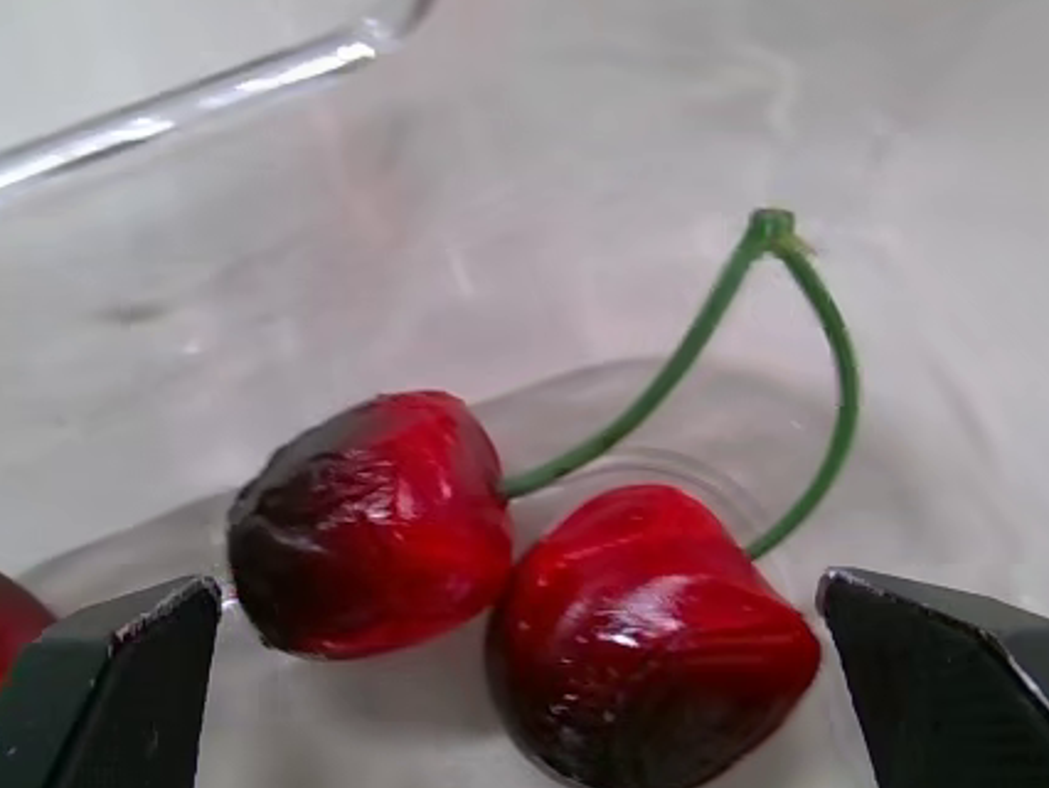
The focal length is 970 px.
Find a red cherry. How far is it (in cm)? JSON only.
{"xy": [646, 658], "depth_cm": 9.2}
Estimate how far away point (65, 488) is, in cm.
11.7
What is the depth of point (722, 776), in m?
0.10
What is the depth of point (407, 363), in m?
0.12
